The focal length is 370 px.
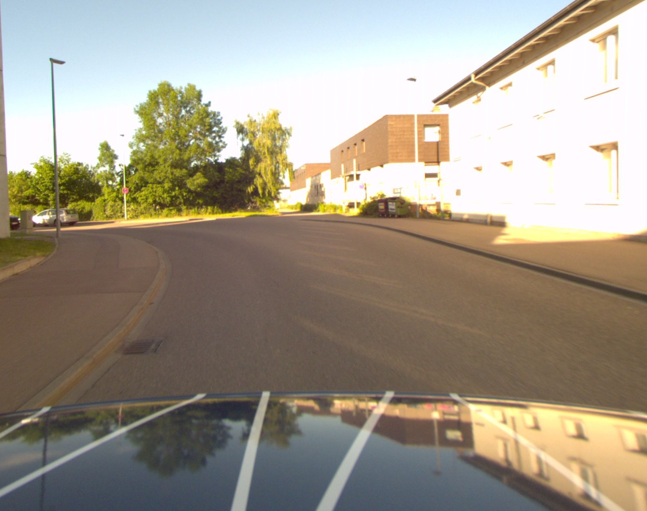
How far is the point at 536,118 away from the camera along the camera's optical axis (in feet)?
43.5

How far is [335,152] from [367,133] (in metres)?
11.4

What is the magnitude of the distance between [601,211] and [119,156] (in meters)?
36.9

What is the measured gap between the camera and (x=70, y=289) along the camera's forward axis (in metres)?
6.57

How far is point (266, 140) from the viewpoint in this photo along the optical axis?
4100 cm

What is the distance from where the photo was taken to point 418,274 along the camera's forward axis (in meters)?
8.54

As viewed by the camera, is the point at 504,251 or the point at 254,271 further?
the point at 504,251

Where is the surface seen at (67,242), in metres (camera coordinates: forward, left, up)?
(14.68, 11.30, 0.48)

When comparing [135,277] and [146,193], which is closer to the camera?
[135,277]

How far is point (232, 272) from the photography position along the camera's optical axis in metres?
8.90

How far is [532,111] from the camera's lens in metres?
13.5

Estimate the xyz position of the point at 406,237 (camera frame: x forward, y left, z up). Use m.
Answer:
(15.04, -3.13, 0.75)

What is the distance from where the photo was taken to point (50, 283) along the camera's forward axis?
7053 mm

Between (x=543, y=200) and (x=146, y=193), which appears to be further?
(x=146, y=193)

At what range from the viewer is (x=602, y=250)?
1030 centimetres

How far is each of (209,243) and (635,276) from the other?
492 inches

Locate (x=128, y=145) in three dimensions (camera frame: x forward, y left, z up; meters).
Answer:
(34.64, 20.43, 11.34)

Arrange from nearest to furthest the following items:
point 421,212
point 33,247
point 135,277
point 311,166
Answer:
1. point 135,277
2. point 33,247
3. point 421,212
4. point 311,166

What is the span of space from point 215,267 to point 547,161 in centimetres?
1175

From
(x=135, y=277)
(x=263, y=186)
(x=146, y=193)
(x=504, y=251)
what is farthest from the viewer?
(x=263, y=186)

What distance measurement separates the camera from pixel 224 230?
19981mm

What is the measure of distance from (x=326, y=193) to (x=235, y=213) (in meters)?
16.0

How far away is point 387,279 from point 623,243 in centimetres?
683
